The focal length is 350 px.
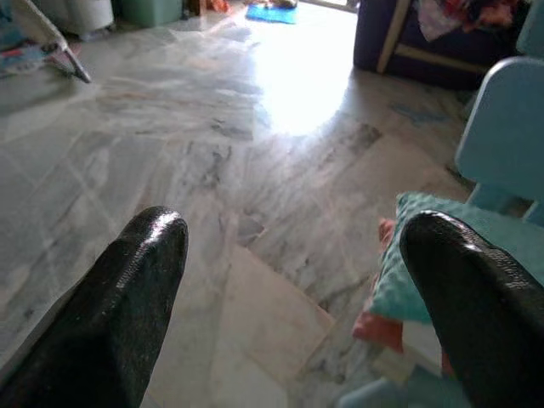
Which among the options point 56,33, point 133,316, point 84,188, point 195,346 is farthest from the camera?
point 56,33

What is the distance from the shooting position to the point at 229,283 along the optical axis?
915mm

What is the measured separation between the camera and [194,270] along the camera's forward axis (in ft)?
3.05

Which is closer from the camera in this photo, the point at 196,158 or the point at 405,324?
the point at 405,324

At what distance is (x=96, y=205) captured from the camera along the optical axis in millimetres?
1047

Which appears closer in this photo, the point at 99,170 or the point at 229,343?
the point at 229,343

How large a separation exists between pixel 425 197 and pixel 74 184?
3.358ft

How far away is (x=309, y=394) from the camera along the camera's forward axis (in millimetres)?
754

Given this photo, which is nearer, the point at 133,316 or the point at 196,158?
the point at 133,316

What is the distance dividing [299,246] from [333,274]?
5.07 inches

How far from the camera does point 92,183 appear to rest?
3.638ft

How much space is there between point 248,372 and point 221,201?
0.53 m

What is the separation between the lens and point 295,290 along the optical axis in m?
0.92

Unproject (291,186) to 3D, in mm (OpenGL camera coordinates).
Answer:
(59, 61, -1201)

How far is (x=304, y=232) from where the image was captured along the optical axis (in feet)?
3.49

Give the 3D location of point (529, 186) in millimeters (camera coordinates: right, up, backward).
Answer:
(400, 28, -544)

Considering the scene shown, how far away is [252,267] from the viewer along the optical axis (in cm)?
95.6

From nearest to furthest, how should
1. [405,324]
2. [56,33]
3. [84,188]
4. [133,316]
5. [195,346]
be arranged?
[133,316] < [405,324] < [195,346] < [84,188] < [56,33]

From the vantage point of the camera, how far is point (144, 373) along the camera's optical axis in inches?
2.96

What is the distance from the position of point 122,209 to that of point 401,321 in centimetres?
87.0

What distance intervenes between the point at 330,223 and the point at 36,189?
914 mm

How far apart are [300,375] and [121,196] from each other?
735mm

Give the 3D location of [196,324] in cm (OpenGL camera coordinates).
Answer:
(-18.6, -28.6, -83.1)
